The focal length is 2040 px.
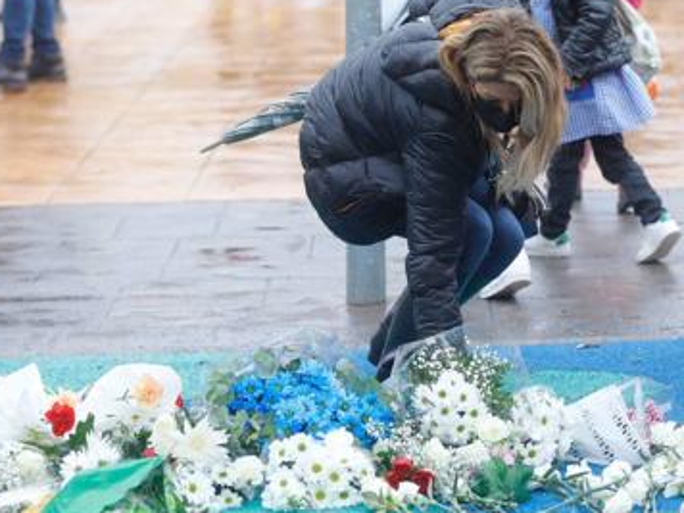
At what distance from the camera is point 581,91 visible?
7.81 m

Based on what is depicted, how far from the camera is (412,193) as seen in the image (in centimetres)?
549

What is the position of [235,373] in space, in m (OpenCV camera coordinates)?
(-0.29, 0.32, 5.61)

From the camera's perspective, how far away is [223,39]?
13.5 metres

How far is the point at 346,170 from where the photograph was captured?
5.83 m

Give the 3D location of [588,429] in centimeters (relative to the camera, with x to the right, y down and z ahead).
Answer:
(65, 45, 536)

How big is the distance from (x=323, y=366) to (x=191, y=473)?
652 millimetres

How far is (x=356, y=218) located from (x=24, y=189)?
3780 mm

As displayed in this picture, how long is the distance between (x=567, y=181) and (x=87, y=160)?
2.99 meters

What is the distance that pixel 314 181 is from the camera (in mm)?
5928

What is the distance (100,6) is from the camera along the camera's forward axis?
600 inches

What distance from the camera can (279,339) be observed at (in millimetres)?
5811

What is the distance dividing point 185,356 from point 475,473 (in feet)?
5.73

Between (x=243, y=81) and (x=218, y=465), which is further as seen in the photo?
(x=243, y=81)

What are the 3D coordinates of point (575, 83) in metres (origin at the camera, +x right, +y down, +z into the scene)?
(0.89, -0.66, 7.78)

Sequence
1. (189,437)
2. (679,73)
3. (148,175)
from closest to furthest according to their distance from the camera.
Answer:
(189,437) < (148,175) < (679,73)

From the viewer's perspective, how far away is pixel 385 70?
5.58 meters

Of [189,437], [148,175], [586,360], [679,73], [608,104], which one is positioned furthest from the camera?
[679,73]

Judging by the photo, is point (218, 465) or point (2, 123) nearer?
point (218, 465)

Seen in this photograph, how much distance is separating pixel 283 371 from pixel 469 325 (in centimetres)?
160

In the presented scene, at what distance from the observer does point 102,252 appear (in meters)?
8.19

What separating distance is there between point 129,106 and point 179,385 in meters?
5.90
